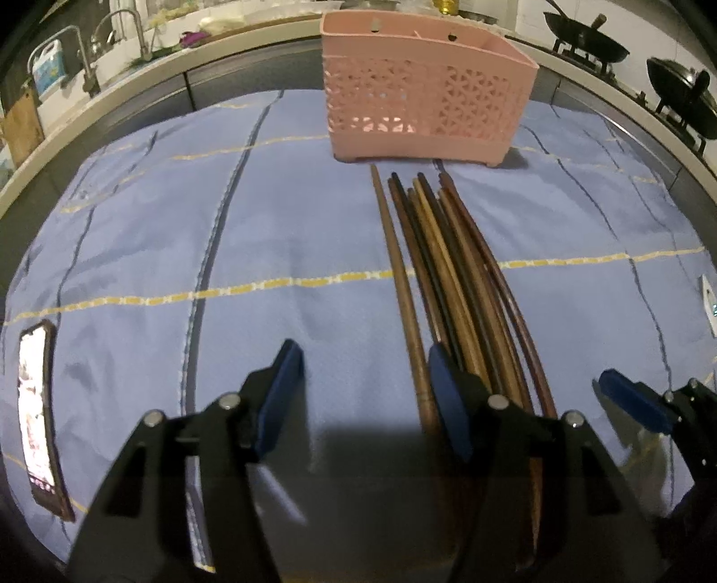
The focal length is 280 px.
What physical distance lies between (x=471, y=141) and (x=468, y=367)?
174 millimetres

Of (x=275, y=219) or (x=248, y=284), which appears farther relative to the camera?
(x=275, y=219)

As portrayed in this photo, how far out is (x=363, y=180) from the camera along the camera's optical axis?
0.623 feet

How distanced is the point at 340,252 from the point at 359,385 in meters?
0.074

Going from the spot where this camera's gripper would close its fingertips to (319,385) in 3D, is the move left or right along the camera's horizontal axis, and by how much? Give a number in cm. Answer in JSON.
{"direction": "left", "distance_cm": 1.9}

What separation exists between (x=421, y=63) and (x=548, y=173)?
0.170 meters

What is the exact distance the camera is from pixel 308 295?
139 mm

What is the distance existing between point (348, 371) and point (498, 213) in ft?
0.490

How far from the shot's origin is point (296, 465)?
0.317 feet

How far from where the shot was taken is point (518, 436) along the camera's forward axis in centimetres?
5.8

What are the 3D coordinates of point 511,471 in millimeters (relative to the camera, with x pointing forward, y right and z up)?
(48, 36, -45)

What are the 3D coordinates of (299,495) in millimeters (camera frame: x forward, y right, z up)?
(89, -27, -90)

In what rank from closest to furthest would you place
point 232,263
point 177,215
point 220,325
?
point 220,325
point 232,263
point 177,215

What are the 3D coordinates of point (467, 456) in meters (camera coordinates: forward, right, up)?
(0.063, 0.029, -0.049)

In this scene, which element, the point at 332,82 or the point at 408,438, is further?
the point at 332,82

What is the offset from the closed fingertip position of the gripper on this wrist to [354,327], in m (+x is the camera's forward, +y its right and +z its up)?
(0.001, -0.004, 0.014)

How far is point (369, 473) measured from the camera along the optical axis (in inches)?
3.80

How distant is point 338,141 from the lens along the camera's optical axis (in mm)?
188

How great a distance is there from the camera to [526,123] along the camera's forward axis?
292 millimetres

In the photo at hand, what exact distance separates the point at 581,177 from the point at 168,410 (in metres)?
0.404

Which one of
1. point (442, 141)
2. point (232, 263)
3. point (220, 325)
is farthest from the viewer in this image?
point (442, 141)

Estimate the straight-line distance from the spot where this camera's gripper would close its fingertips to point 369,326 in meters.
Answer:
0.014

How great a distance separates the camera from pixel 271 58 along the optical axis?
41.6cm

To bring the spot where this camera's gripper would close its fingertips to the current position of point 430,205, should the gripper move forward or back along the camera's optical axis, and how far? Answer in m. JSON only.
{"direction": "forward", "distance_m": 0.038}

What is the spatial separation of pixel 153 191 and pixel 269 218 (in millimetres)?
136

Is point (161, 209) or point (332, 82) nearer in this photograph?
point (332, 82)

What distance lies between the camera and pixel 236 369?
11.7cm
